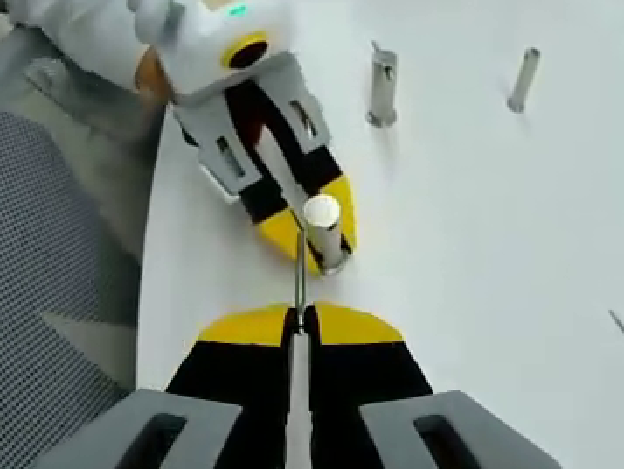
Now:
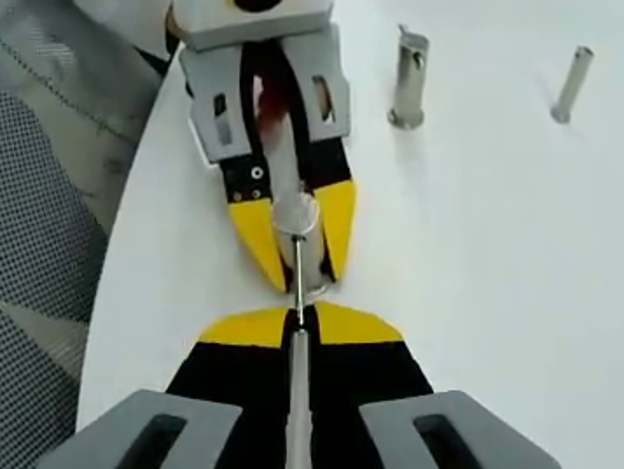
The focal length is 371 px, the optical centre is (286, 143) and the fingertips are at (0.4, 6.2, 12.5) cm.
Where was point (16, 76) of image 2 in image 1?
[40, 106]
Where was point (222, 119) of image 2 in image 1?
[228, 156]
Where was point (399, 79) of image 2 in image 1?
[373, 87]
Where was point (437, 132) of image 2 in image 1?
[409, 129]
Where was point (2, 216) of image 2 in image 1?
[42, 235]
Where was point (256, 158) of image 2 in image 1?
[265, 180]
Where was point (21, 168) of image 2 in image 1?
[53, 190]
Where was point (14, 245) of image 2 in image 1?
[57, 261]
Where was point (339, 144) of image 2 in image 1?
[326, 151]
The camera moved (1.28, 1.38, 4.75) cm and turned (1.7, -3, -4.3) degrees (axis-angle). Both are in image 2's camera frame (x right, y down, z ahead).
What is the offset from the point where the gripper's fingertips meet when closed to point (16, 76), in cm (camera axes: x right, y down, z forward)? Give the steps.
In image 1: (40, 106)
Lens distortion: too large to triangulate
Depth ≈ 22.0 cm
Right of the camera ≈ -20.2 cm
Down from the camera ≈ -5.0 cm
From the fingertips = (right, down, depth) - fingertips = (-20.2, -5.0, 22.0) - (0.4, 6.2, 12.5) = (-20.6, -11.2, 9.5) cm
Is that point where the fingertips would close? no
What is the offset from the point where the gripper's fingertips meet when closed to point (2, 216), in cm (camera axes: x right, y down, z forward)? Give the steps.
In image 1: (42, 235)
Lens distortion: too large to triangulate
Depth ≈ 19.0 cm
Right of the camera ≈ -18.9 cm
Down from the camera ≈ 4.9 cm
From the fingertips = (right, down, depth) - fingertips = (-18.9, 4.9, 19.0) - (0.4, 6.2, 12.5) = (-19.3, -1.3, 6.5) cm
Is that point where the fingertips would close? no
